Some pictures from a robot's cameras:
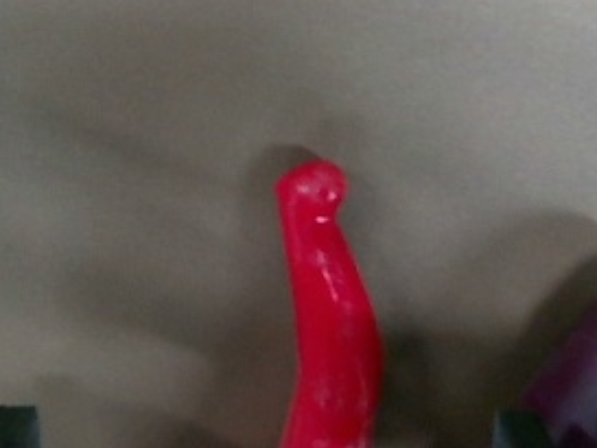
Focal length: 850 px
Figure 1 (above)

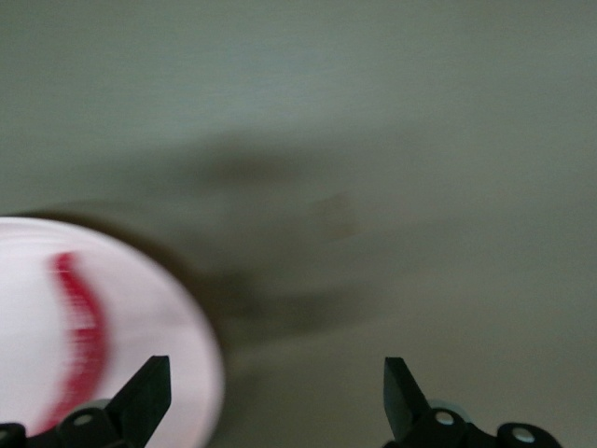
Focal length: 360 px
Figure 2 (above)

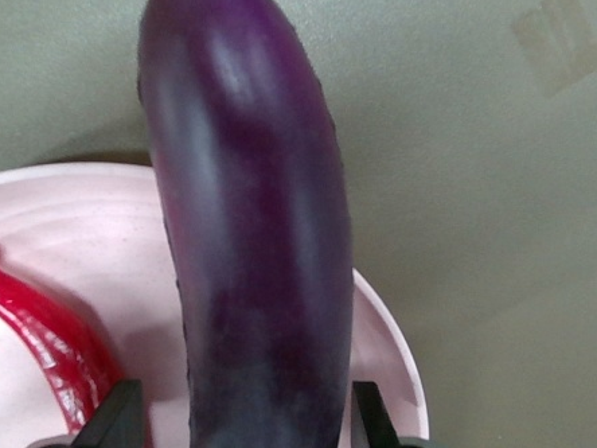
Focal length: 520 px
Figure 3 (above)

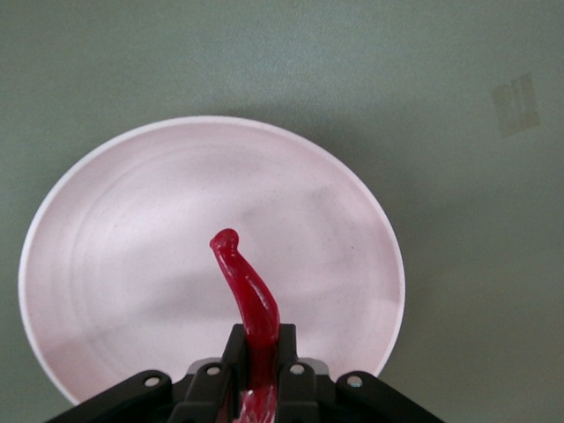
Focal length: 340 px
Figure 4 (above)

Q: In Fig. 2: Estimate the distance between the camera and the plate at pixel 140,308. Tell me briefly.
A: Looks like 22.0 cm.
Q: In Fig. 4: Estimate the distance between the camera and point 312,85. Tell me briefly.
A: Looks like 18.0 cm.
